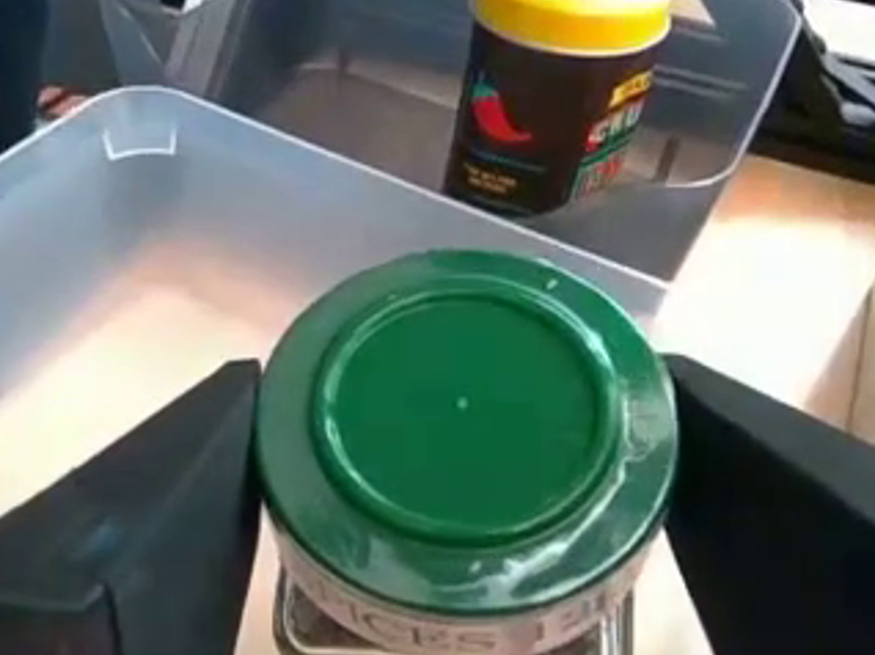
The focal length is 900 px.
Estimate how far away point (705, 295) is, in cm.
31.3
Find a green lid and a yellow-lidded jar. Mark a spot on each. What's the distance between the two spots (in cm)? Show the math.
Green lid: pixel (463, 422), depth ≈ 8.9 cm
Yellow-lidded jar: pixel (565, 64), depth ≈ 21.7 cm
Gap in the image plane ≈ 7.5 cm
Depth gap = 21.7 - 8.9 = 12.8 cm
Straight-line distance = √(gap in the image plane² + depth gap²) = √(7.5² + 12.8²) = 14.8 cm
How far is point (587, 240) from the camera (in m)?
0.239
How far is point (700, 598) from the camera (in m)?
0.091
